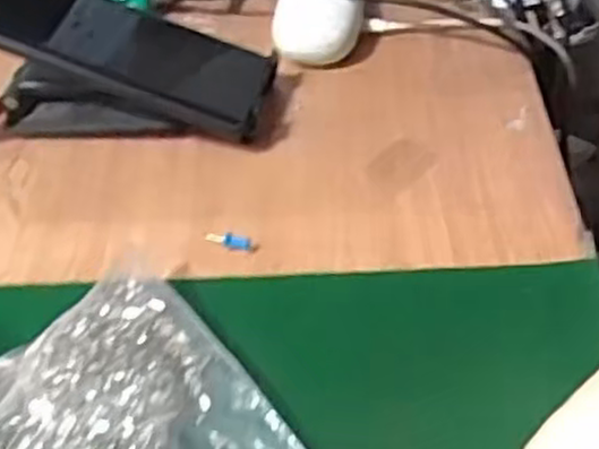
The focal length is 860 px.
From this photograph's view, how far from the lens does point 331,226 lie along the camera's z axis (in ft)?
1.42

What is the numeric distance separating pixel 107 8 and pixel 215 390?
0.835 ft

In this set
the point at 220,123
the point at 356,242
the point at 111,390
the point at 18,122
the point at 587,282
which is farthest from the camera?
the point at 18,122

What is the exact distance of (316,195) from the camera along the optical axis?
447 millimetres

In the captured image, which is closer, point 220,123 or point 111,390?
point 111,390

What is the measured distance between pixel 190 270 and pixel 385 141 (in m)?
0.13

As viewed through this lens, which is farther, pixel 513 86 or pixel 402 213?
pixel 513 86

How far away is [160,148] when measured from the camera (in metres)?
0.49

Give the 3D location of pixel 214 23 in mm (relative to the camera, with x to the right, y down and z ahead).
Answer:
(-60, -142, 602)

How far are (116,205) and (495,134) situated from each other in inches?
8.27

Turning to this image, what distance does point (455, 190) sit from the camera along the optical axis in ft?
1.46

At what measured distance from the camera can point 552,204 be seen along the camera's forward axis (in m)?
0.42

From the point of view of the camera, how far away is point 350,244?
424mm

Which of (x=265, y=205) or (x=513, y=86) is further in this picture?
(x=513, y=86)

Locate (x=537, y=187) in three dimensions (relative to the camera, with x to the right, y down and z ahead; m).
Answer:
(0.123, -0.019, 0.436)

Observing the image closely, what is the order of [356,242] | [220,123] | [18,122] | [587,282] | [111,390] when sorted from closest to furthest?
[111,390] < [587,282] < [356,242] < [220,123] < [18,122]

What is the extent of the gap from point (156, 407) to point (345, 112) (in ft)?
0.72

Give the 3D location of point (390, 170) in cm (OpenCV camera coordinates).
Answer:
(4.9, -2.9, 46.0)

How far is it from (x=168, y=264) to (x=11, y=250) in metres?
0.08

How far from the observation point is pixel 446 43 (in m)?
0.55

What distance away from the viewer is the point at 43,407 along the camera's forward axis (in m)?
0.34

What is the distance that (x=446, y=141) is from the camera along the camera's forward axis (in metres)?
0.47

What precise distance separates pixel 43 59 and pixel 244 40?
0.582ft
